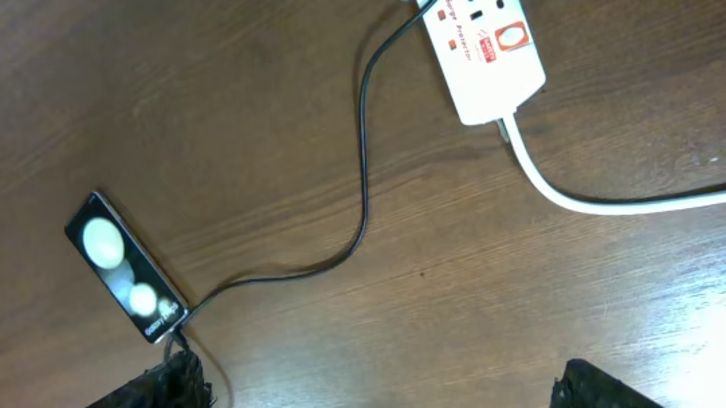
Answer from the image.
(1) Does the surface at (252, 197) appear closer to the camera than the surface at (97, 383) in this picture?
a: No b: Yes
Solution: b: Yes
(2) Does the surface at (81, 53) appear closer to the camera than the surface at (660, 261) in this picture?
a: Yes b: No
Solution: b: No
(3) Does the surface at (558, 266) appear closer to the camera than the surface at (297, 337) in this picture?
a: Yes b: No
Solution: a: Yes
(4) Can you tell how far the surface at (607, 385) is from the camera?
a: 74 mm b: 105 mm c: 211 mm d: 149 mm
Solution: a: 74 mm
